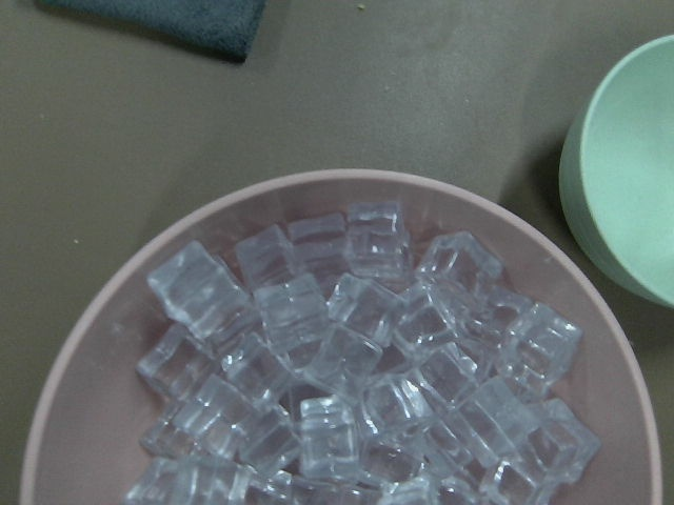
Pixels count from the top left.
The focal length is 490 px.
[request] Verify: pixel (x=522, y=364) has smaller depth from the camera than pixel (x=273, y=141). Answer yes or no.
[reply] Yes
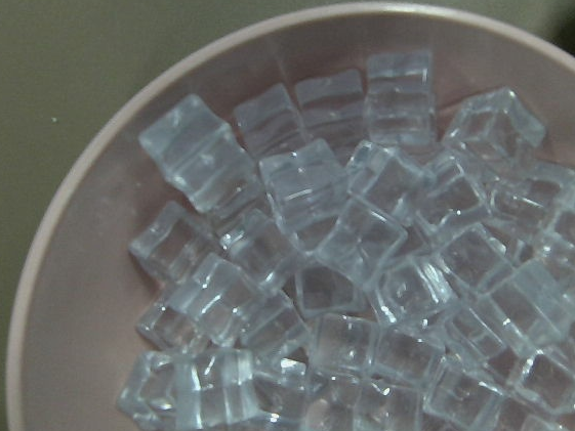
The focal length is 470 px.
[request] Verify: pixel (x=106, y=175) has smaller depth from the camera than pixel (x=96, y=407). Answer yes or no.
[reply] Yes
